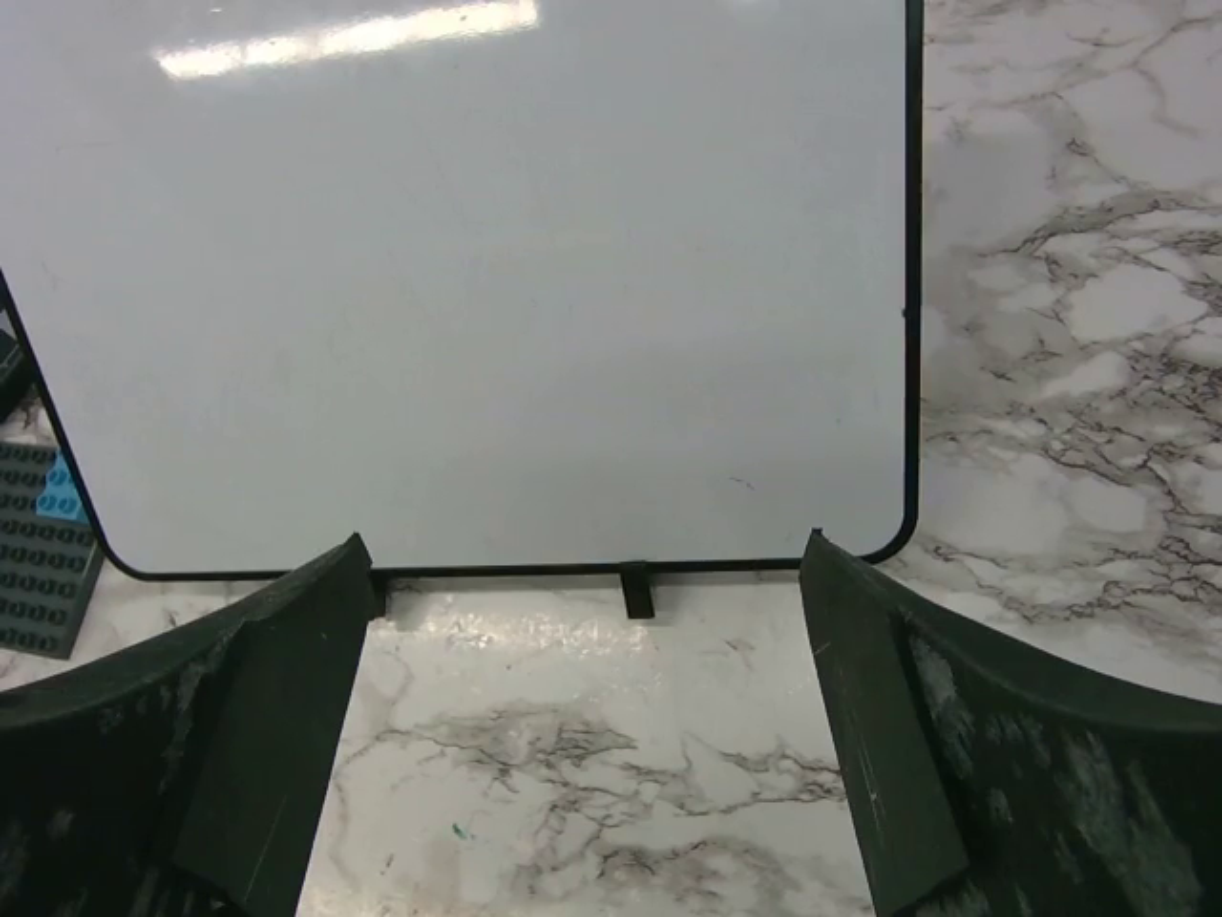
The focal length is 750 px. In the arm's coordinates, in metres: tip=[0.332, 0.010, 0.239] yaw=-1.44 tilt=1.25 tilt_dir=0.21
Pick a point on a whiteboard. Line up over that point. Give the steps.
Whiteboard: pixel (499, 281)
Spot straight below the gripper: (720, 670)
Gap right in the picture ≈ -0.068 m
Gap up in the picture ≈ 0.147 m
Picture right, in the arm's axes = (cos(yaw), sin(yaw)) = (cos(-1.44), sin(-1.44)) = (0.130, -0.991)
Picture up, in the arm's axes = (-sin(yaw), cos(yaw)) = (0.991, 0.130)
Move = gap right · picture right + gap up · picture up = -0.068 · (0.130, -0.991) + 0.147 · (0.991, 0.130) = (0.137, 0.086) m
Target = tip + move = (0.332, 0.010) + (0.137, 0.086) = (0.469, 0.096) m
Length of the move = √(0.137² + 0.086²) = 0.162 m
Lined up before moving (within 0.02 m)? 0.162 ≥ 0.02, so no
